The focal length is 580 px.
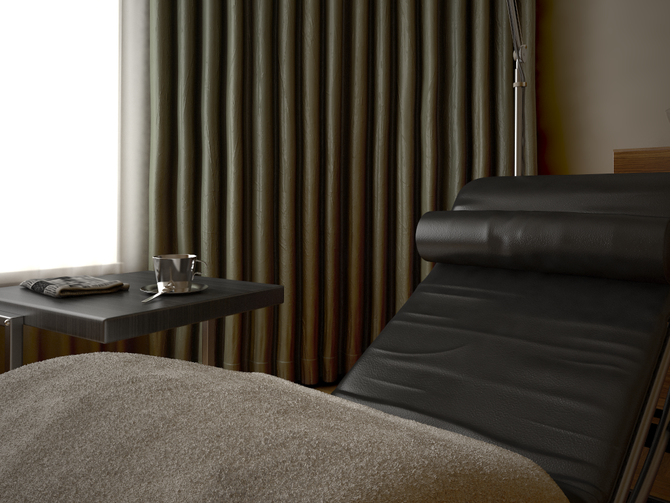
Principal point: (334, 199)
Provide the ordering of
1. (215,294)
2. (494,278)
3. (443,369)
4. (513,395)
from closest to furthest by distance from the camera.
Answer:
(513,395) < (443,369) < (215,294) < (494,278)

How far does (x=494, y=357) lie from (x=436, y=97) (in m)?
1.34

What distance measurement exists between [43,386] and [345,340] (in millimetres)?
1723

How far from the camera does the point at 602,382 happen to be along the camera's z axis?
3.23 ft

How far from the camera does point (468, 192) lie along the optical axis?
1562 millimetres

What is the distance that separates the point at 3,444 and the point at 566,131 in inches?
90.1

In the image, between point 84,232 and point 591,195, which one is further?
point 84,232

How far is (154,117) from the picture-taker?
2202 mm

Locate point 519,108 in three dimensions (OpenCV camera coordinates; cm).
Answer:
(57, -28, 178)

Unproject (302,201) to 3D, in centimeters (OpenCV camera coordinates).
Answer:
(-13, 1, 225)

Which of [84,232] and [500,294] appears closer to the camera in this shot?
[500,294]

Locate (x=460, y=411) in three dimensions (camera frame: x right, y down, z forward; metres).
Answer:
(0.23, 0.38, 1.04)

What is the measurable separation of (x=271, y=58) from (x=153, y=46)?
1.48 feet

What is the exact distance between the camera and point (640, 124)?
2.20 metres

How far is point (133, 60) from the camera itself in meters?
2.23

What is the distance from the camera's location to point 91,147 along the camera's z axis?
2117 mm

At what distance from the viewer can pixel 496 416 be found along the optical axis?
3.30 ft

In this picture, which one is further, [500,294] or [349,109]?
[349,109]

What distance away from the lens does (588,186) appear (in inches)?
53.6

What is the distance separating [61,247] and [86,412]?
5.24 feet

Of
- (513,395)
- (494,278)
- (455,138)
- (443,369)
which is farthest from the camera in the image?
(455,138)

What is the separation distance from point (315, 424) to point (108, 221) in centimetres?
183

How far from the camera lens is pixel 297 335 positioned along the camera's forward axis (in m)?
2.28
